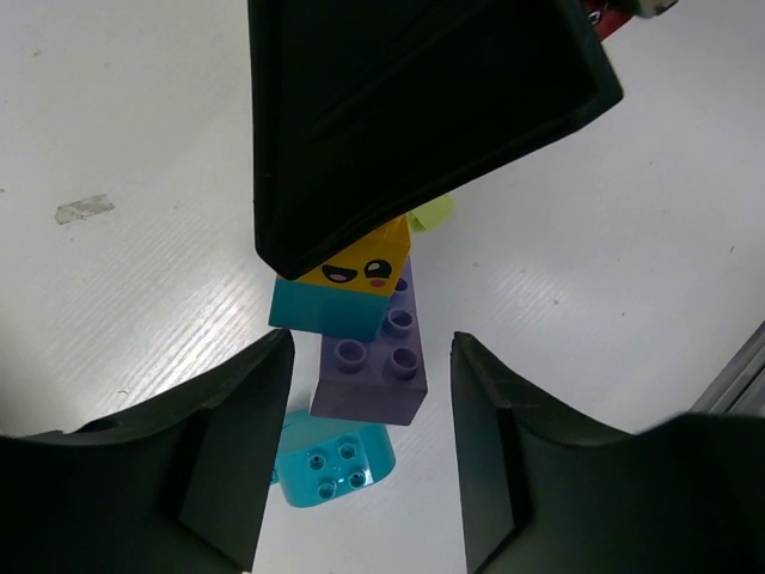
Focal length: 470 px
How far apart are the jaw tips and the purple brick? No need to be exact. Spell it out.
Two centimetres.
